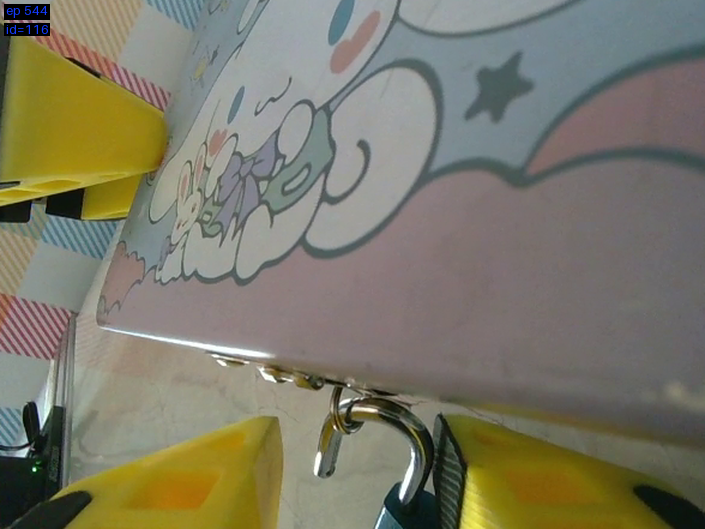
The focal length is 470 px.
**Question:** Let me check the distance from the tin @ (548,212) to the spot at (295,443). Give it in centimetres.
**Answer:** Roughly 15.0 centimeters

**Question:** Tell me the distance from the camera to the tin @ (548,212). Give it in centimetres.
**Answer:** Roughly 3.5 centimeters

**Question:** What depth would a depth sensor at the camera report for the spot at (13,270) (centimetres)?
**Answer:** Roughly 63.2 centimeters

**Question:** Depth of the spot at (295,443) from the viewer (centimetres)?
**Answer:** Roughly 16.5 centimeters

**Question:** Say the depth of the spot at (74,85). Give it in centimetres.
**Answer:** Roughly 11.6 centimeters

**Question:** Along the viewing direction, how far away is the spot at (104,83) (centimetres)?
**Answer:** Roughly 12.1 centimeters

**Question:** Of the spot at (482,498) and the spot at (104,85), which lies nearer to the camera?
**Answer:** The spot at (482,498)

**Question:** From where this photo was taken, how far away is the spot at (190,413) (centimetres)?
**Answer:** Roughly 24.2 centimeters

